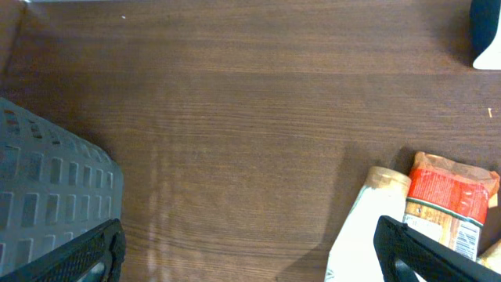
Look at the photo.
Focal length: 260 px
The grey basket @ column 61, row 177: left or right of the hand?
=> Left
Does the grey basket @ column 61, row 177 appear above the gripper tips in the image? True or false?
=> True
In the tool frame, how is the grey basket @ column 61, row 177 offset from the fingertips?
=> 0.188 m to the left, 0.069 m down and 0.137 m forward
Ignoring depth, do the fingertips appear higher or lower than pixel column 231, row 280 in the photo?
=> Higher
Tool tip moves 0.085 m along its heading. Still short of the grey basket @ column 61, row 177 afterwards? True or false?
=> True
